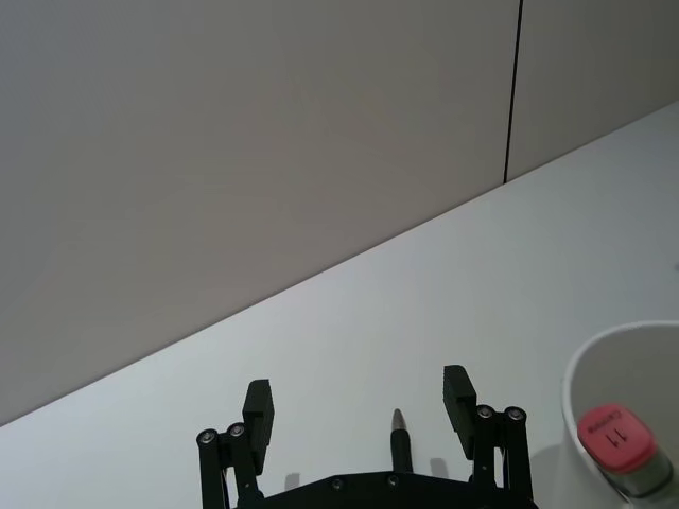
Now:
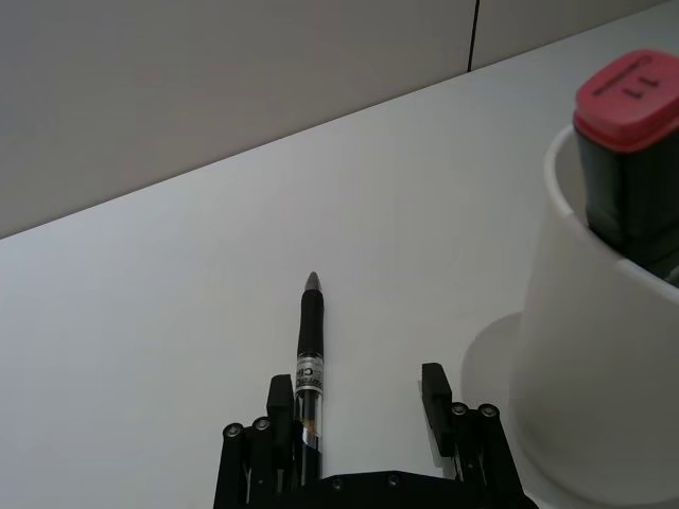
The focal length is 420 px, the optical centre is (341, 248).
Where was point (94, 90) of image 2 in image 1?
[200, 248]
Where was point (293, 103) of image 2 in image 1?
[355, 232]
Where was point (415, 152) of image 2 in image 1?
[467, 273]
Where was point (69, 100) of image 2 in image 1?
[180, 258]
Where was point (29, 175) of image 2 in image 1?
[145, 319]
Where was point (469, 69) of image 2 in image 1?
[505, 180]
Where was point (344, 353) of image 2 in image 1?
hidden
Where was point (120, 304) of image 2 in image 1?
hidden
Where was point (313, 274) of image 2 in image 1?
[397, 412]
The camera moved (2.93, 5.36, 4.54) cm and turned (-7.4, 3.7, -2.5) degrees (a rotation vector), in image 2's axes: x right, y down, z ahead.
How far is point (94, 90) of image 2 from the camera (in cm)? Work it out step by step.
In image 1: (200, 248)
Lens distortion: small
Without the rotation = (200, 248) rotated by (7.4, -3.7, 2.5) degrees = (169, 186)
Shift in y = 186 - 90 = 96 px
Pixels from centre = 186 - 248 = -62 px
Depth = (focal length * move down - pixels from centre * move ahead) / shift = (420 * 5.36 - (-62) * 4.54) / 96 = (2251.2 - (-281.48)) / 96 = 2532.68 / 96 = 26.4 cm
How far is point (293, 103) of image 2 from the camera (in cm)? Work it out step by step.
In image 1: (355, 232)
Lens distortion: small
Without the rotation = (355, 232) rotated by (7.4, -3.7, 2.5) degrees = (330, 177)
Shift in y = 177 - 103 = 74 px
Pixels from centre = 177 - 248 = -71 px
Depth = (focal length * move down - pixels from centre * move ahead) / shift = (420 * 5.36 - (-71) * 4.54) / 74 = (2251.2 - (-322.34)) / 74 = 2573.54 / 74 = 34.8 cm
